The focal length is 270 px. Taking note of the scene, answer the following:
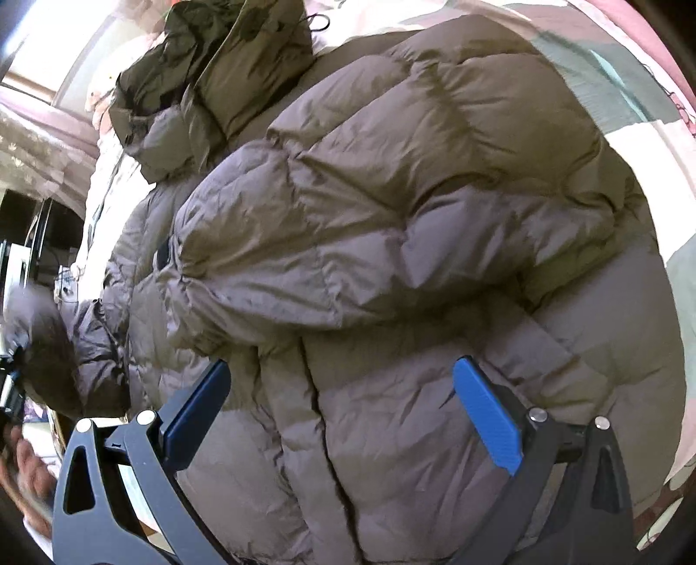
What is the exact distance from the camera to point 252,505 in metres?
0.164

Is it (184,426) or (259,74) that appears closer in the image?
(184,426)

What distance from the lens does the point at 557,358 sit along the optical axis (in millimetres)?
123

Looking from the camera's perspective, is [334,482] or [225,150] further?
[225,150]

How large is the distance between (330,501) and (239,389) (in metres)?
0.118

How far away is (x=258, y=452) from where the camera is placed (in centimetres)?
18.1

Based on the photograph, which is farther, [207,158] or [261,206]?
[207,158]

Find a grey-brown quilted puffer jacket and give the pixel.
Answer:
(392,244)

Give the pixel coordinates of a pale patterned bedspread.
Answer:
(644, 104)

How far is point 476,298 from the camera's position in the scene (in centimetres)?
15.6

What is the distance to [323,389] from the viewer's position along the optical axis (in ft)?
0.586

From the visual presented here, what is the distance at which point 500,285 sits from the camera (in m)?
0.153

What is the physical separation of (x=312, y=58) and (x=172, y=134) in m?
0.166

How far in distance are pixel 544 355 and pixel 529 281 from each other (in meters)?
0.049

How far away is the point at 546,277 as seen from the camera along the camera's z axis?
0.138 m

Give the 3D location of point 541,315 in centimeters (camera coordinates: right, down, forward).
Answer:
(12.6, 2.0, 13.7)

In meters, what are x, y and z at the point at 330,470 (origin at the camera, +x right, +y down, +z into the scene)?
(-0.010, 0.134, 0.159)

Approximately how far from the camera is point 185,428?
0.067 meters

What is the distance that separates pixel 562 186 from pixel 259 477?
1.061ft
